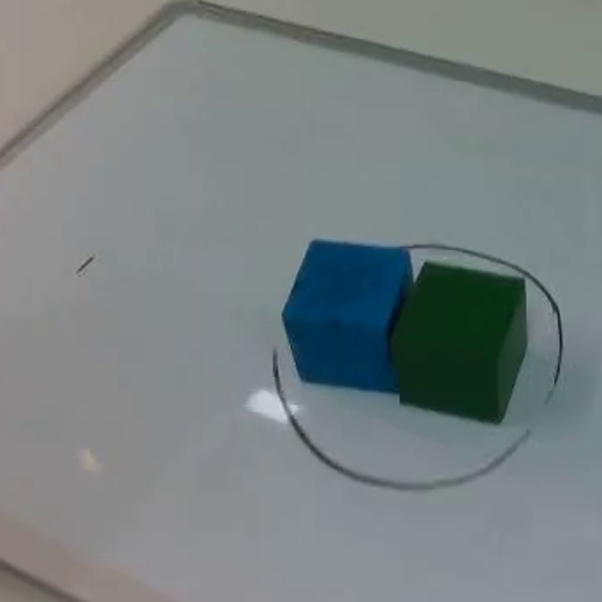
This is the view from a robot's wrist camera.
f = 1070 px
> Grasp planning: width of the blue cube, in millimeters?
51 millimeters
